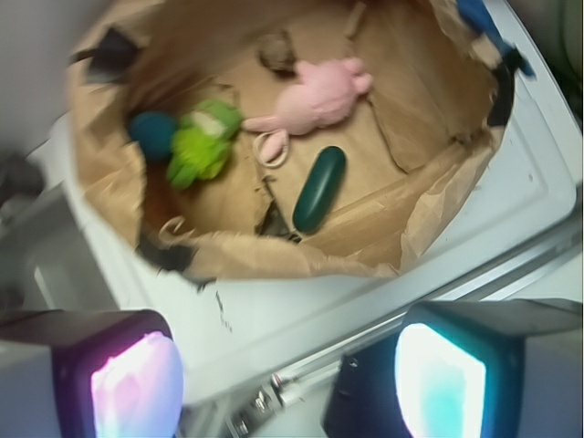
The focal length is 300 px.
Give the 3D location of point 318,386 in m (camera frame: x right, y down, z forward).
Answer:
(0.036, 0.141, 0.256)

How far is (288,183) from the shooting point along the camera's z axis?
0.253m

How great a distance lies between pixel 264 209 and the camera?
0.235 meters

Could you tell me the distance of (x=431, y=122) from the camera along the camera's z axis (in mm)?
247

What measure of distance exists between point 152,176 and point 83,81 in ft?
0.319

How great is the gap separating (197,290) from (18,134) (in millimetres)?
231

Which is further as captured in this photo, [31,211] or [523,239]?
[31,211]

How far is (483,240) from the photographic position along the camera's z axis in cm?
24.5

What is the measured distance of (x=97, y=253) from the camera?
275 mm

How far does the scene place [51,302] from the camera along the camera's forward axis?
0.304 m

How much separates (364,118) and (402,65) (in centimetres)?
5.8

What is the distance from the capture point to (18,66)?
0.216 metres

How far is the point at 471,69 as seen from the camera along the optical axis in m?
0.206

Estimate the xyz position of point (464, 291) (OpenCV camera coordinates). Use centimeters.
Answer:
(15.6, 5.7, 24.5)

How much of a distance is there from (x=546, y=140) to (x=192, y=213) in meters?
0.314

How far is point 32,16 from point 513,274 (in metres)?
0.425

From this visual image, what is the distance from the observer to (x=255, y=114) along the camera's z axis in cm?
25.9

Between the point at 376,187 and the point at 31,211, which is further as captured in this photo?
the point at 31,211

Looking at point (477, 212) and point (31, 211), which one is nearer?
point (477, 212)

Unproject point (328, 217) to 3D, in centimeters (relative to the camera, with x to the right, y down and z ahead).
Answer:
(4.2, -0.5, 25.0)

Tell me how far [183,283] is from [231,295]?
0.145ft
